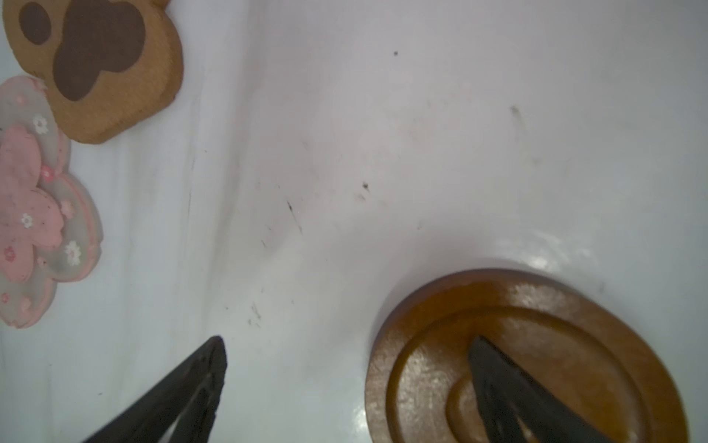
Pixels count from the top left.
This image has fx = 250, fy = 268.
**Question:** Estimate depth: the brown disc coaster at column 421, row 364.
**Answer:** around 10.3 cm

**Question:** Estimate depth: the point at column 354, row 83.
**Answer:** around 10.5 cm

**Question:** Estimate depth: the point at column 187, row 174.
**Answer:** around 13.0 cm

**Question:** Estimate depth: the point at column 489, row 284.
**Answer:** around 9.3 cm

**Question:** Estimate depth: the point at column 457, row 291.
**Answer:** around 9.6 cm

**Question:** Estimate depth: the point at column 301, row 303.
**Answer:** around 12.2 cm

